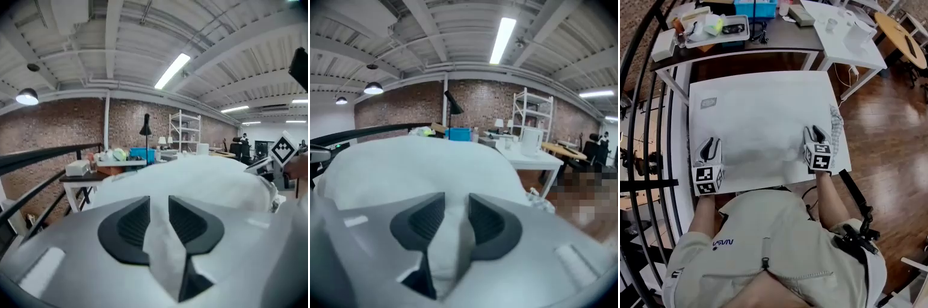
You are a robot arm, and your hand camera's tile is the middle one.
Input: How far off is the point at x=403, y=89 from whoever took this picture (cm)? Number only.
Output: 250.4
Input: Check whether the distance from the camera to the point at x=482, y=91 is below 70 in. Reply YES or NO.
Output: NO
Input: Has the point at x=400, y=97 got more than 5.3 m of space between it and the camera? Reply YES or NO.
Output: NO
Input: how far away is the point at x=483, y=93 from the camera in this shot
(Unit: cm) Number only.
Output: 245.1
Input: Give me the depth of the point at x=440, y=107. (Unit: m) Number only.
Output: 2.671
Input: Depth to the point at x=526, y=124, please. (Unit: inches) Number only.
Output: 100.7
